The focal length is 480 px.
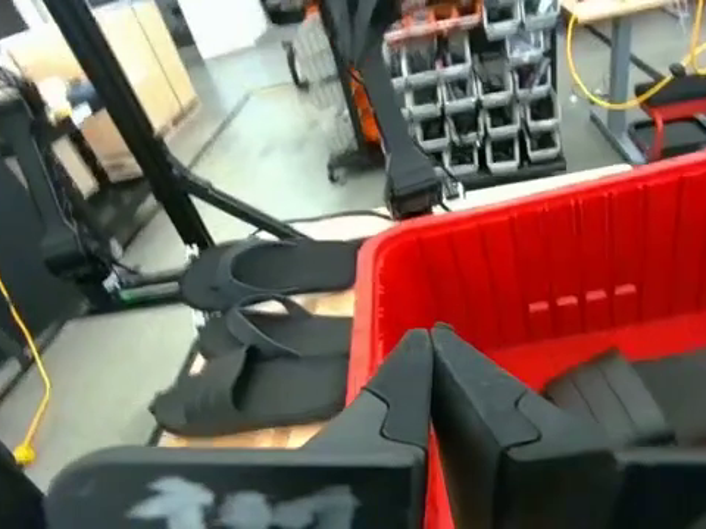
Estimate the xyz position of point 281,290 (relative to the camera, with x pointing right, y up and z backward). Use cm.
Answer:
(-10.8, -3.9, -73.4)

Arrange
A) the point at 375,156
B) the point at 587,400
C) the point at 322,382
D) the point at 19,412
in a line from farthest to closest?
the point at 375,156, the point at 19,412, the point at 322,382, the point at 587,400

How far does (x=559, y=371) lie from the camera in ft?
1.704

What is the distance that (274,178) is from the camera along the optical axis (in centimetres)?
309.0

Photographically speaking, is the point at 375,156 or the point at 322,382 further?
the point at 375,156

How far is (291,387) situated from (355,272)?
23.0cm

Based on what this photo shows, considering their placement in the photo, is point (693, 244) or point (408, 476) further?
point (693, 244)

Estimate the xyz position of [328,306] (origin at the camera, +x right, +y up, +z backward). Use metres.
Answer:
(-0.036, -0.065, -0.744)

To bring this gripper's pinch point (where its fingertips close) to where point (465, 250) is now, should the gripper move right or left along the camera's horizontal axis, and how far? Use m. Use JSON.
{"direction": "right", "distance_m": 0.103}

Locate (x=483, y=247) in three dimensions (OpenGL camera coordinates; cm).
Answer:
(13.7, 1.8, -49.1)

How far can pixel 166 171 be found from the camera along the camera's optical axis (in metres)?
0.708

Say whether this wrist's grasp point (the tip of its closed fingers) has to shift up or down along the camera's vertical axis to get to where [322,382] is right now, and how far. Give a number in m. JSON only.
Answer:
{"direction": "down", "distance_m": 0.129}

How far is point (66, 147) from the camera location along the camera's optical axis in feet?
9.937

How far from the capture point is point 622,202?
1.465 feet

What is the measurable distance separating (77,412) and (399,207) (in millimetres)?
1828

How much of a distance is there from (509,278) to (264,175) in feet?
9.220

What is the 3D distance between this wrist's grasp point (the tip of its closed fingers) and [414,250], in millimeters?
389

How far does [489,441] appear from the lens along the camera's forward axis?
61 mm

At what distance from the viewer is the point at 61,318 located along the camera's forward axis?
252.3 cm

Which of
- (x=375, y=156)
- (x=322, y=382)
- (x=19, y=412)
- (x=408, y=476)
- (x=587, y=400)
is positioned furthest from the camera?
(x=375, y=156)

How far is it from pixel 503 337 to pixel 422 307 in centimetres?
12.0

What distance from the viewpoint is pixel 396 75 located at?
2.161 metres

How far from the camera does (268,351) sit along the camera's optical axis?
651 millimetres

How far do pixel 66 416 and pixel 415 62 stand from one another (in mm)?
2098

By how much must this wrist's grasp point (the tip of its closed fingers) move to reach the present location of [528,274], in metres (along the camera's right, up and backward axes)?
(0.175, 0.009, -0.396)

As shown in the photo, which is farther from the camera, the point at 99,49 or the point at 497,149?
the point at 497,149

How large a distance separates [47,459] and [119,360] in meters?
0.465
